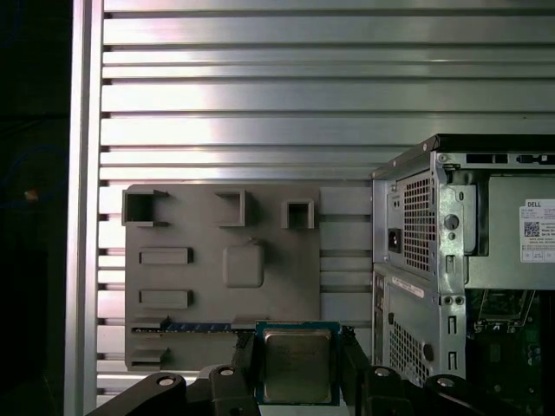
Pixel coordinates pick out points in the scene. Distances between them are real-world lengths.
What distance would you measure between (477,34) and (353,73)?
0.493 feet

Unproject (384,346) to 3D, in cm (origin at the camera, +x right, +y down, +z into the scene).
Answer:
(10.3, 13.0, 32.9)

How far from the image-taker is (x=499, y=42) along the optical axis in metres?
0.391

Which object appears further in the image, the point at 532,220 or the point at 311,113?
the point at 311,113

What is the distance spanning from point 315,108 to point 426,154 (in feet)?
0.603

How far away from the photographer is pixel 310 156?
0.391 metres

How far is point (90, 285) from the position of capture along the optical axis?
0.392 m

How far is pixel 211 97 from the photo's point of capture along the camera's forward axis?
15.58 inches

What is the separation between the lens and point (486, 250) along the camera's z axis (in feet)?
0.736

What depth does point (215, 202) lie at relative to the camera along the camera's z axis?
385 millimetres

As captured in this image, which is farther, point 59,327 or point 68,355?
point 59,327

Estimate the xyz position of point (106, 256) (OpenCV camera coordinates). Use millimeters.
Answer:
(-198, 51, 393)

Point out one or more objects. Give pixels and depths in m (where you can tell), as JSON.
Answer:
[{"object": "cpu", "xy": [298, 365], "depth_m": 0.147}, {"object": "grey fixture plate", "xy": [221, 268]}]

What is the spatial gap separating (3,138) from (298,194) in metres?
1.366

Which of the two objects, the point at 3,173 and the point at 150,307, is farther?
the point at 3,173

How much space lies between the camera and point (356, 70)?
393 mm

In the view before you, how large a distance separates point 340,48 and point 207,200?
0.233m

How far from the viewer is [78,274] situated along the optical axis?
0.394m
